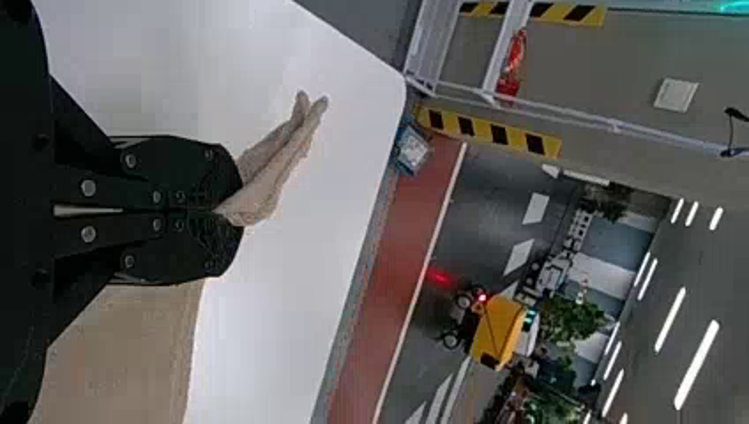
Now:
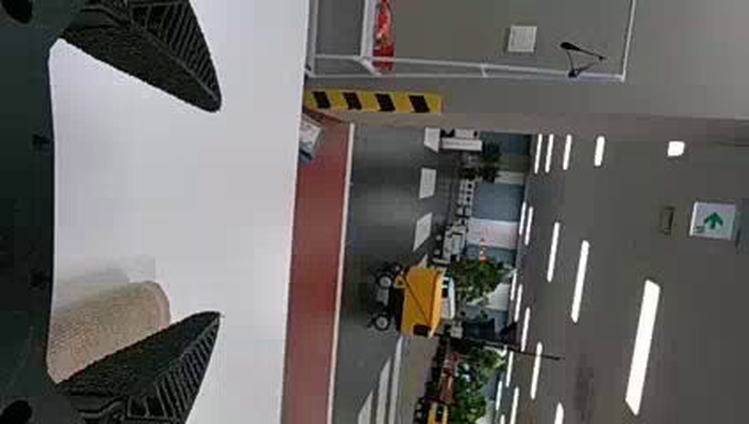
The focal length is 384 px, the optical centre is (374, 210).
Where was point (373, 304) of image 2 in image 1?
[447, 320]
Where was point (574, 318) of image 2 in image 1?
[677, 406]
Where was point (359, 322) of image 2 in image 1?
[428, 334]
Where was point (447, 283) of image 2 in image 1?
[532, 317]
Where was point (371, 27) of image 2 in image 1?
[501, 59]
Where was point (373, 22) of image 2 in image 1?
[504, 54]
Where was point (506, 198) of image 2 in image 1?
[627, 242]
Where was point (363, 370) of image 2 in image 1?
[420, 380]
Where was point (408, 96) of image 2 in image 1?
[525, 134]
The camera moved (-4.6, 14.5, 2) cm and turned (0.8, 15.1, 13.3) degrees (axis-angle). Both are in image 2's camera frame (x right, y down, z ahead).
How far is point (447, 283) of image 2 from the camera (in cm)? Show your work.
Same point in image 1: (532, 317)
Lens distortion: small
Without the rotation = (532, 317) rotated by (-0.8, -15.1, -13.3) degrees = (443, 289)
Parallax in y = 289 − 283 = 6 px, too small to triangulate
Depth ≈ 740.3 cm
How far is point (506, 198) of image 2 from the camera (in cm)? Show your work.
Same point in image 1: (627, 242)
Lens distortion: small
Without the rotation = (627, 242) rotated by (-0.8, -15.1, -13.3) degrees = (503, 202)
Parallax in y = 202 − 198 = 4 px, too small to triangulate
Depth ≈ 1371.8 cm
